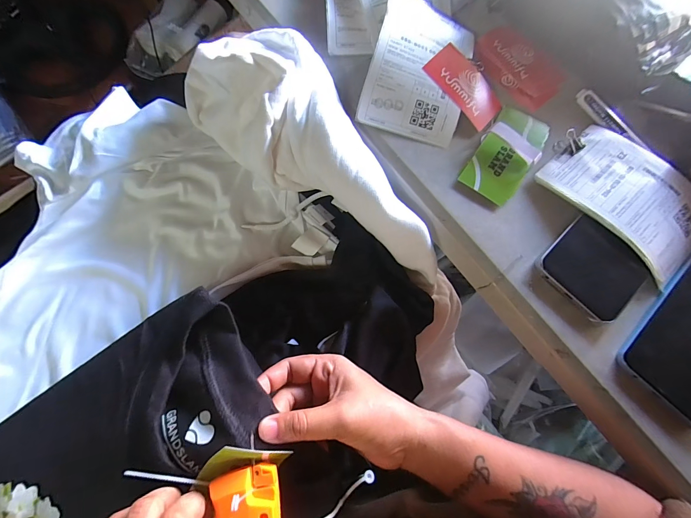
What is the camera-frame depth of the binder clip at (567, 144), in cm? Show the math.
Opposite edges: (554, 151), (577, 133)
True size across the line of sight ≈ 2.9 cm
Apparent size = √((577 - 554)² + (151 - 133)²) = 29 px
Focal length ≈ 330 px
Distance from the camera = focal length · true size / apparent size = 330 · 2.9 / 29 = 33.0 cm
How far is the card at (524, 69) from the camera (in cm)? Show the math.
Opposite edges: (481, 35), (552, 97)
True size across the line of sight ≈ 10.5 cm
Apparent size = √((552 - 481)² + (97 - 35)²) = 94 px
Distance from the camera = focal length · true size / apparent size = 330 · 10.5 / 94 = 36.9 cm
